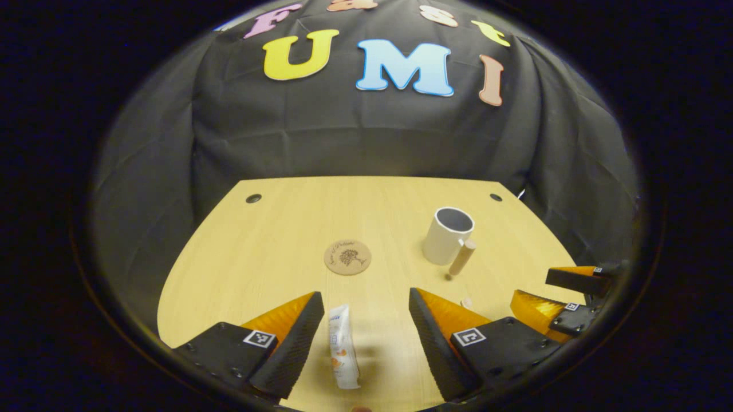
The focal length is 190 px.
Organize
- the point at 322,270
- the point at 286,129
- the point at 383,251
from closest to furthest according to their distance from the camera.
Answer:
the point at 322,270 < the point at 383,251 < the point at 286,129

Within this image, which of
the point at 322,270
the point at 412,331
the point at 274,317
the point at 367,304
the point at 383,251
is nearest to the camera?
the point at 274,317

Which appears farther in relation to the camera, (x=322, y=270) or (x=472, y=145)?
(x=472, y=145)

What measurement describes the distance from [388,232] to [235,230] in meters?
0.407

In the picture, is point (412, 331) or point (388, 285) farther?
point (388, 285)

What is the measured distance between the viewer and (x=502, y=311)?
0.228 m

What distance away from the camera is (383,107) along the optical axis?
631mm

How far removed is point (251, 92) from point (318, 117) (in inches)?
14.82

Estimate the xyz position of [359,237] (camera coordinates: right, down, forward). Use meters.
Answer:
(-0.015, 0.068, 0.414)

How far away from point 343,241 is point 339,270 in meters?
0.085

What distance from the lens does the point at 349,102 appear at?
2.014ft

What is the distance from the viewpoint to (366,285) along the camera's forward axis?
0.998 ft

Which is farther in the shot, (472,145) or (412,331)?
(472,145)

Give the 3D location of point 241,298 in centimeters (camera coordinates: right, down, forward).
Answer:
(-22.9, 18.4, 24.2)

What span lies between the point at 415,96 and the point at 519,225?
2.248 feet

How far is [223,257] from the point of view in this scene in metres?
0.315

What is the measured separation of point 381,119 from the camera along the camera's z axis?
66.2 centimetres

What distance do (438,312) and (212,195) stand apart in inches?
48.58

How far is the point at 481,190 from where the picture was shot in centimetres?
66.3

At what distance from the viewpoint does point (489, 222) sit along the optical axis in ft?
1.544

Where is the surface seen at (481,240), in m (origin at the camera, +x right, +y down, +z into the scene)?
(0.302, 0.088, 0.406)

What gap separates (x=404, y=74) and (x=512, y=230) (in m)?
0.767

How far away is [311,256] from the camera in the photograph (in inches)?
14.02
